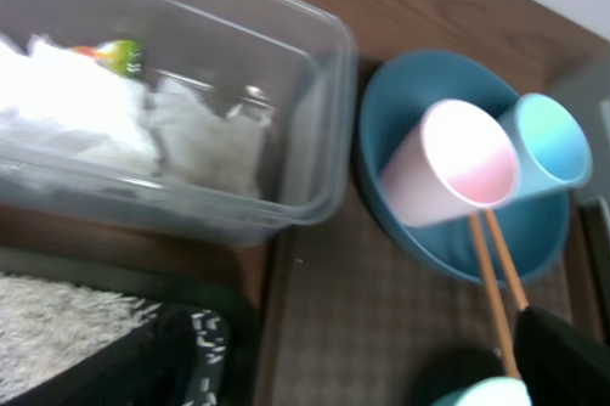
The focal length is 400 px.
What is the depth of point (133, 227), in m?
0.234
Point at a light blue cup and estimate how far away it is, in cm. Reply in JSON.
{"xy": [540, 125], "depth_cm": 32.7}
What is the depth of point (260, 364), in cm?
23.4
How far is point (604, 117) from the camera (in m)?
0.415
